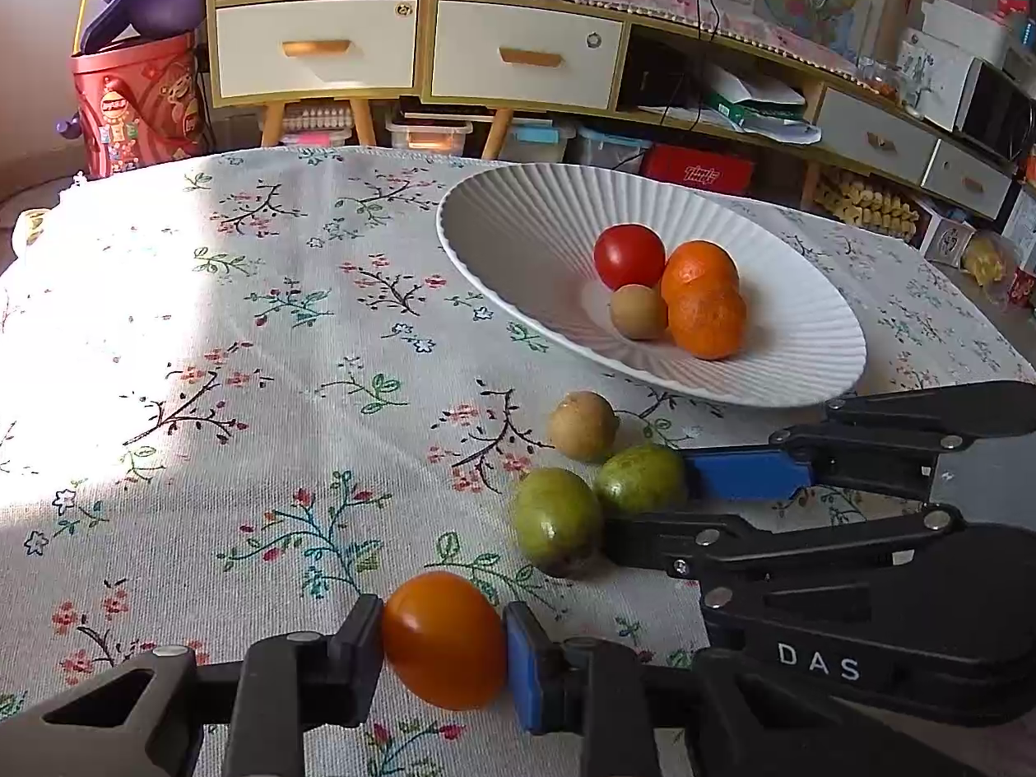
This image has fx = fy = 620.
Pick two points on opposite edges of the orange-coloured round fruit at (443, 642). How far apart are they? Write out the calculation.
Real size ~ 3.5 cm
Endpoints: (437, 571), (450, 710)
Size in pixels = sqrt((450 - 437)**2 + (710 - 571)**2) = 140 px
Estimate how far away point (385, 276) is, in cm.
29.6
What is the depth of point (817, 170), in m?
1.210
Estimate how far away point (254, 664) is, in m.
0.092
